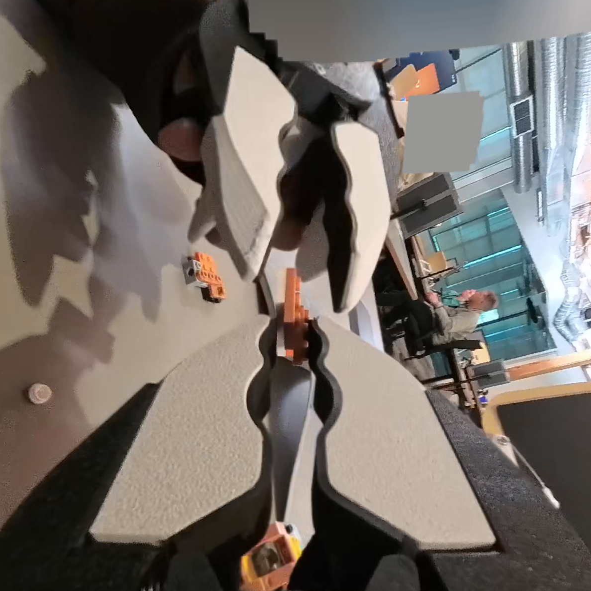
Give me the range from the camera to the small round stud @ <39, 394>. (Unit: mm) 160
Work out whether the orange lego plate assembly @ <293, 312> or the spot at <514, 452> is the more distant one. spot at <514, 452>
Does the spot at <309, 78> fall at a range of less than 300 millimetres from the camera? yes
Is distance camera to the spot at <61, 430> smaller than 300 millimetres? yes
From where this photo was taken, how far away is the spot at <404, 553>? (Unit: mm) 58
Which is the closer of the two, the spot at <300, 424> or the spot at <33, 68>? spot at <33, 68>
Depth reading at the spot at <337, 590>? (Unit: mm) 176
